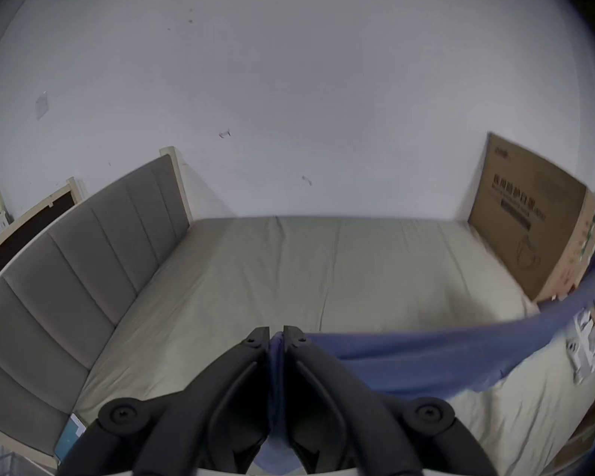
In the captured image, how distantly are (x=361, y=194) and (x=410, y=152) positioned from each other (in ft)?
0.961

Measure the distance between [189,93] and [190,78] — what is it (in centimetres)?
6.5

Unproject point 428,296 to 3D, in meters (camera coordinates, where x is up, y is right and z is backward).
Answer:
(-0.174, 0.402, -0.560)

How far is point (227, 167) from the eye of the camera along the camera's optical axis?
861 millimetres

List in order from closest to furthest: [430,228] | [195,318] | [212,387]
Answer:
[212,387], [195,318], [430,228]

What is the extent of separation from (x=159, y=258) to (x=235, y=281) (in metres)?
0.349

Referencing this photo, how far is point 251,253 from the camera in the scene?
748 mm

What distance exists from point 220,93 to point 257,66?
186 millimetres

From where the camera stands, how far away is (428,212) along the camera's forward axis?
0.951 m

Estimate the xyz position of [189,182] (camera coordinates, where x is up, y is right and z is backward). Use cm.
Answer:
(26.4, -50.5, -89.3)

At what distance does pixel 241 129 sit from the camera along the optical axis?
0.772m

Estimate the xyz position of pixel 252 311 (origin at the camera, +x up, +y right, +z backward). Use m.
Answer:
(-0.197, -0.118, -0.535)

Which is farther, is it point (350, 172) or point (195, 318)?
point (350, 172)

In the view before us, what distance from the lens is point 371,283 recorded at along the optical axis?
618 millimetres

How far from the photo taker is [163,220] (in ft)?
2.389

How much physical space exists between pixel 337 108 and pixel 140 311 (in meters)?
0.995

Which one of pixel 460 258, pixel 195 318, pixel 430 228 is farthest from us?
pixel 430 228

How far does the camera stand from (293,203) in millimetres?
951

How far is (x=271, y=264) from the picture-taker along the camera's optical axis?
698mm

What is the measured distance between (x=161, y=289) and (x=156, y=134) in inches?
27.48

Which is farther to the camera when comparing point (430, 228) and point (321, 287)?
point (430, 228)

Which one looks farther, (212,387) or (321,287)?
(321,287)

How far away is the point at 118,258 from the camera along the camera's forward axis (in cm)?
48.8
